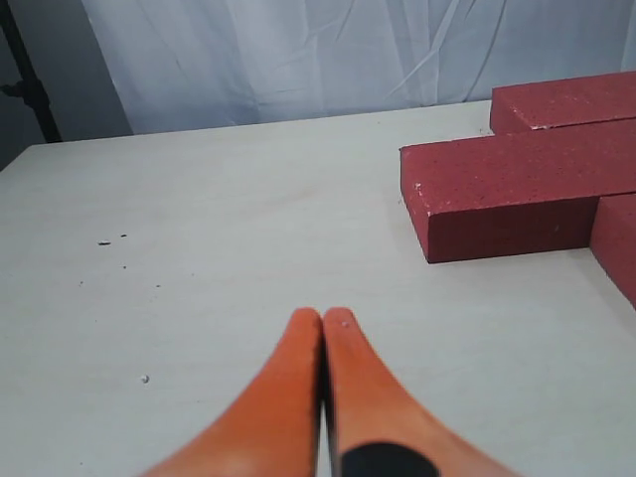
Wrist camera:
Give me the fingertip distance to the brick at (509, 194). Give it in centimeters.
30.3 centimeters
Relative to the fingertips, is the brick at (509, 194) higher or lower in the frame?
higher
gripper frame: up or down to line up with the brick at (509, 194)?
down
